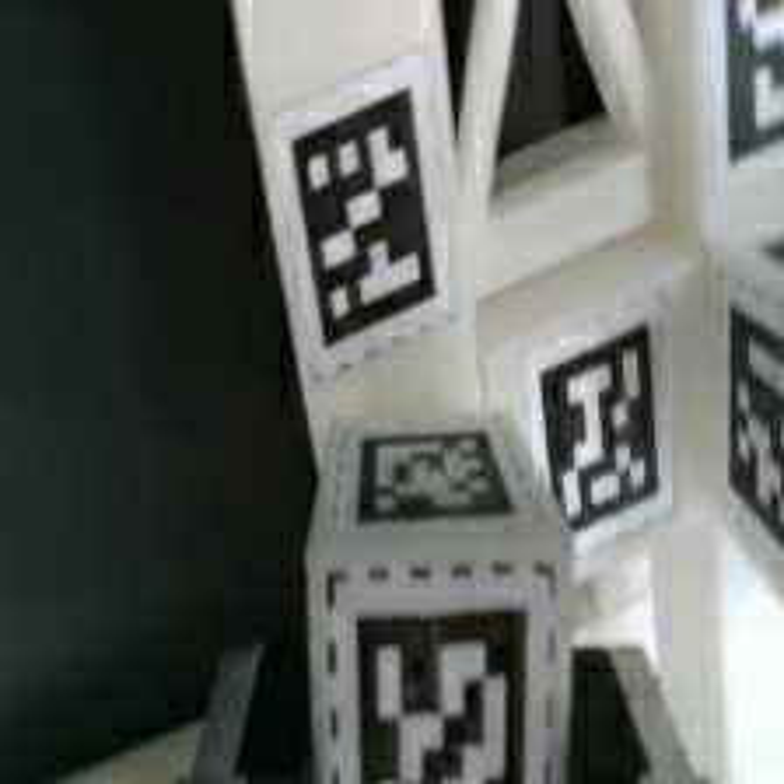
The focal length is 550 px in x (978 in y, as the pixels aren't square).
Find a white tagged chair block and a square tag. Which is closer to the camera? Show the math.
White tagged chair block: at (439, 558), depth ≈ 6.3 cm
Square tag: at (358, 166), depth ≈ 9.1 cm
Depths: 6.3 < 9.1
Closer: white tagged chair block
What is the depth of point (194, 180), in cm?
17.7
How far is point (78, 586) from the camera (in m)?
0.196
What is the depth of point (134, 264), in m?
0.181
